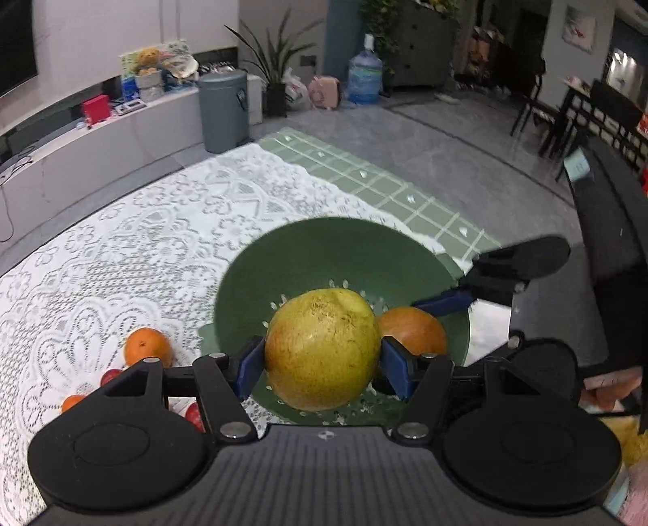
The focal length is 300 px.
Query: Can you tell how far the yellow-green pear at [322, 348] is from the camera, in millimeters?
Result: It's 124 mm away.
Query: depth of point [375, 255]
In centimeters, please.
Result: Looks like 29.2 cm.
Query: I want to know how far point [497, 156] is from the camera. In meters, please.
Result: Depth: 1.739 m.
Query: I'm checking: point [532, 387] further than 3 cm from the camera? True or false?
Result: true
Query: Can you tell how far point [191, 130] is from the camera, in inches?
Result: 53.8 in from the camera.
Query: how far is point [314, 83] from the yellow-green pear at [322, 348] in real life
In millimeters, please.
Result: About 2159 mm apart.
